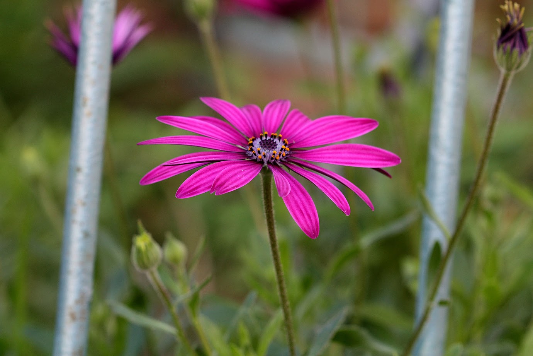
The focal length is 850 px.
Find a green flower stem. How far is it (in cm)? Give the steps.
Pixel: (214, 57)
Edges: (203, 19), (226, 100)
Apparent size = √((226 − 203)² + (100 − 19)²) = 84 px
Actual size ≈ 2.8 cm
Depth = focal length × actual size / apparent size = 850 × 2.8 / 84 = 28.3 cm
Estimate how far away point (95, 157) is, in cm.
20.3
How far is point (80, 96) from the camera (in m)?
0.20
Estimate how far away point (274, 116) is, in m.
0.21
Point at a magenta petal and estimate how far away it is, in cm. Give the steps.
Pixel: (350, 155)
Edges: (292, 152), (401, 160)
Apparent size = √((401 − 292)² + (160 − 152)²) = 109 px
Actual size ≈ 2.4 cm
Depth = focal length × actual size / apparent size = 850 × 2.4 / 109 = 18.7 cm
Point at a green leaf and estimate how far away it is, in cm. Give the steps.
Pixel: (141, 318)
Edges: (107, 303), (175, 333)
Apparent size = √((175 − 107)² + (333 − 303)²) = 74 px
Actual size ≈ 1.9 cm
Depth = focal length × actual size / apparent size = 850 × 1.9 / 74 = 21.8 cm
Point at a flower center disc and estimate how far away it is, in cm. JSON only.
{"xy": [268, 148], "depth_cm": 20.5}
